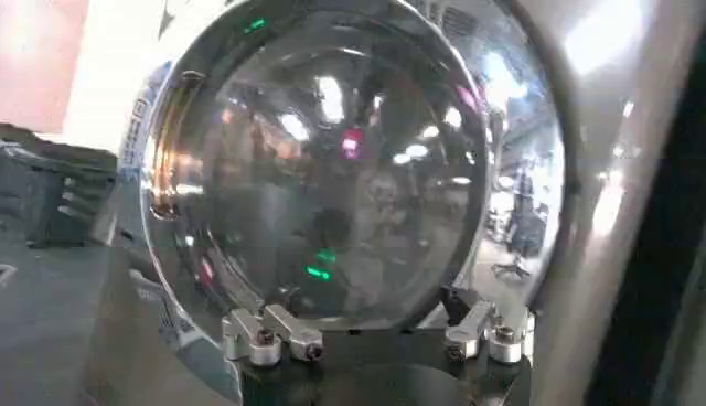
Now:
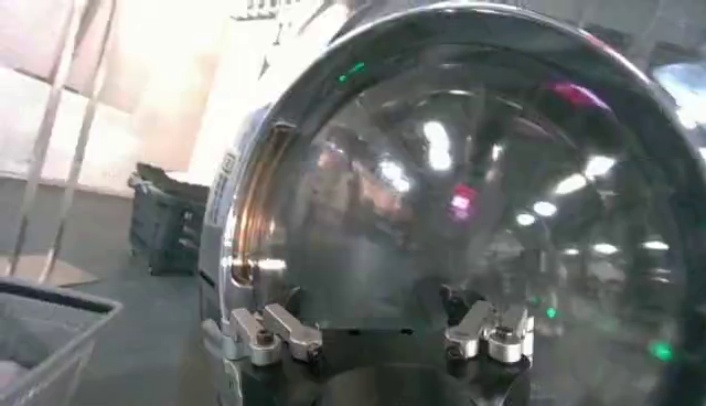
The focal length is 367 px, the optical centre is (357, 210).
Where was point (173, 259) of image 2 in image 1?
[56, 230]
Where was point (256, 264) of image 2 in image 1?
[173, 201]
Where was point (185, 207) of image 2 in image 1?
[66, 172]
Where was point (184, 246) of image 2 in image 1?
[67, 215]
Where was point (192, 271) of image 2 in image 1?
[82, 242]
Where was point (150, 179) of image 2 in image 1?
[15, 140]
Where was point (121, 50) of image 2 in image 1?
out of view
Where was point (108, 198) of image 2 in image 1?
out of view
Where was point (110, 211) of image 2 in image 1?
out of view
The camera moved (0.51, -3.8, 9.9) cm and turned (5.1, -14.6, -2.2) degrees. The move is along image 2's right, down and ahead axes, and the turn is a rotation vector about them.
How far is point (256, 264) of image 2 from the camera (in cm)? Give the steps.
In image 1: (173, 201)
Lens distortion: small
With the camera's turn undone = (173, 201) rotated by (-5.1, 14.6, 2.2) degrees = (279, 228)
Shift in y = 228 - 264 = -36 px
Pixels from centre = 228 - 210 = 18 px
Depth = (focal length × move down - pixels from centre × move ahead) / shift = (367 × (-3.8) - 18 × 9.9) / (-36) = (-1394.6 - 178.2) / (-36) = -1572.8 / (-36) = 43.7 cm
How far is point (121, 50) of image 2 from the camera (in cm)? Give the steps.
In image 1: out of view, so can't triangulate
Depth ≈ 133.2 cm
